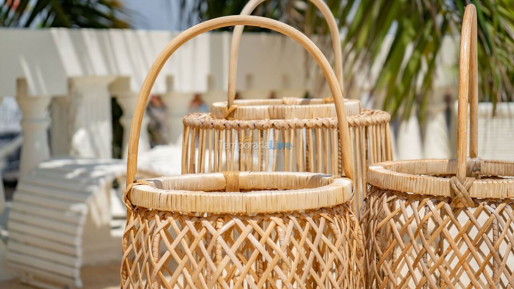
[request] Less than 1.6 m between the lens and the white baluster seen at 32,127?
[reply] No
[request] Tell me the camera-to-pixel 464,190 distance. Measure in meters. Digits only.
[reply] 1.60
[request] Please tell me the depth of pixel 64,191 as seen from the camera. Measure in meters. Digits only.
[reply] 3.59
